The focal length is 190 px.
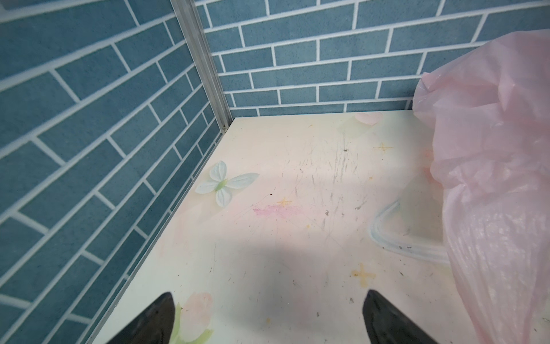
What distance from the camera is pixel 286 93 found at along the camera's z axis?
0.47 m

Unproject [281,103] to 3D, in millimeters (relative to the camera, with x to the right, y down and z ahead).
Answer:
(35, -199, 487)

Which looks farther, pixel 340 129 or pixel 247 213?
pixel 340 129

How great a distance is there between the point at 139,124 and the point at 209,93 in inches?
8.23

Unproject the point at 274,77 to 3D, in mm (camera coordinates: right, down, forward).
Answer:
(15, -239, 448)

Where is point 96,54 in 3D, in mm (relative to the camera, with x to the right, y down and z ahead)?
(-240, -176, 271)

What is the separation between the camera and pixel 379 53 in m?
0.36

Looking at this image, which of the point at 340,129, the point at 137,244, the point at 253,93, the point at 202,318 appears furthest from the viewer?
the point at 253,93

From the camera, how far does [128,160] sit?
32.3 centimetres

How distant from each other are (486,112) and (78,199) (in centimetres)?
48.5

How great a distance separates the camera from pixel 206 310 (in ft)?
0.74

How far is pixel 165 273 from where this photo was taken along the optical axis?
0.27 m

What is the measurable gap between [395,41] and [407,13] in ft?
0.12

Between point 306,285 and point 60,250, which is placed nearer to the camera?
point 306,285

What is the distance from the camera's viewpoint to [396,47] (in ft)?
1.15

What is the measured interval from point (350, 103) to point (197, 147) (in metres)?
0.37

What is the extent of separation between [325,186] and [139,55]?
1.227ft

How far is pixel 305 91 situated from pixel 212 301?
0.43 meters

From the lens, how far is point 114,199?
0.31 meters

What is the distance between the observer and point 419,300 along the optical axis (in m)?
0.19

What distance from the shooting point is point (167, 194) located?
400 mm

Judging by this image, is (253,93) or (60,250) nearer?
(60,250)

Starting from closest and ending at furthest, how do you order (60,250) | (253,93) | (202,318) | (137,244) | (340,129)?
(202,318), (60,250), (137,244), (340,129), (253,93)
